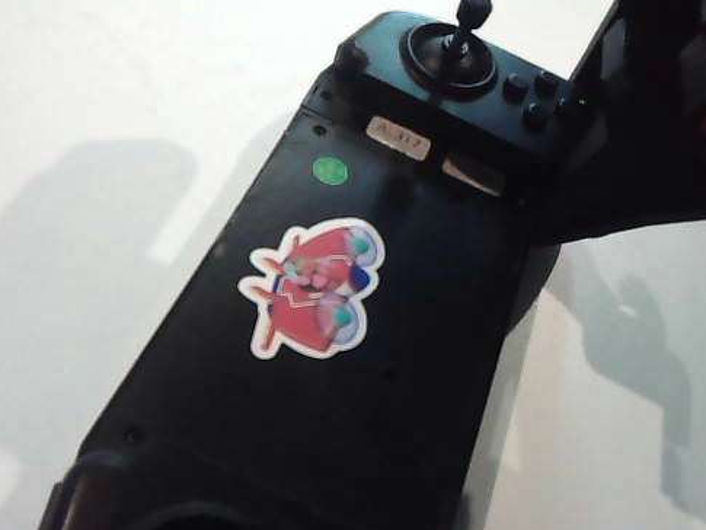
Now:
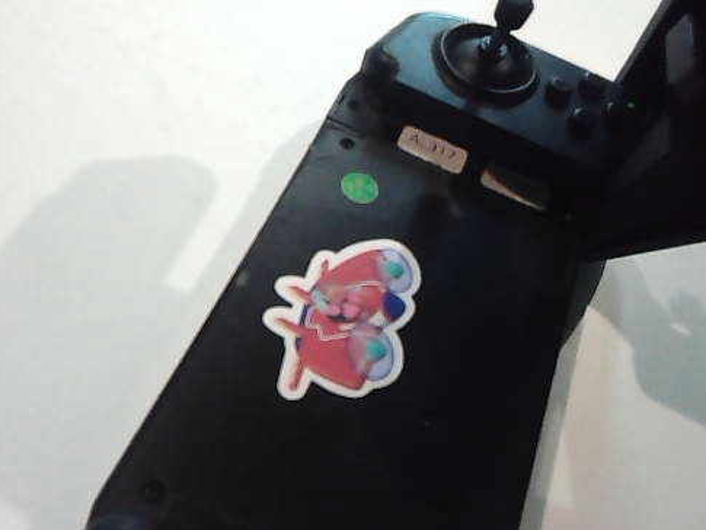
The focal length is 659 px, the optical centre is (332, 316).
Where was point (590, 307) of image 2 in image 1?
[544, 289]
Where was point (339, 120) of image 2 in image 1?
[313, 108]
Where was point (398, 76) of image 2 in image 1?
[367, 69]
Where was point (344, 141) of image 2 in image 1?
[316, 128]
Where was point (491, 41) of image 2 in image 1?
[453, 39]
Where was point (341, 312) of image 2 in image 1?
[310, 282]
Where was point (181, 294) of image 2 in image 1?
[163, 265]
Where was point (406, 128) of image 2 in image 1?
[375, 118]
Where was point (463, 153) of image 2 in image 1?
[427, 142]
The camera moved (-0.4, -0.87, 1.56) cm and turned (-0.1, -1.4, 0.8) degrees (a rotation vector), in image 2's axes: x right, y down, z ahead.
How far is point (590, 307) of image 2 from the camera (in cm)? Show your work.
Match in image 1: (544, 289)
Lens distortion: small
With the camera's turn undone = (544, 289) rotated by (0.1, 1.4, -0.8) degrees = (562, 285)
Parallax in x = 562 − 590 = -28 px
Pixels from centre = 562 − 332 = 230 px
Depth = (focal length × move right − pixels from centre × move ahead) ÷ parallax = (659 × (-0.4) − 230 × 1.56) ÷ (-28) = (-263.6 − 358.8) ÷ (-28) = -622.4 ÷ (-28) = 22.2 cm
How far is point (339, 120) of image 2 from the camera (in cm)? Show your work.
Match in image 1: (313, 108)
Lens distortion: small
With the camera's turn undone = (313, 108) rotated by (0.1, 1.4, -0.8) degrees = (326, 107)
Parallax in x = 326 − 339 = -13 px
Pixels from centre = 326 − 332 = -6 px
Depth = (focal length × move right − pixels from centre × move ahead) ÷ parallax = (659 × (-0.4) − (-6) × 1.56) ÷ (-13) = (-263.6 − (-9.36)) ÷ (-13) = -254.24 ÷ (-13) = 19.6 cm
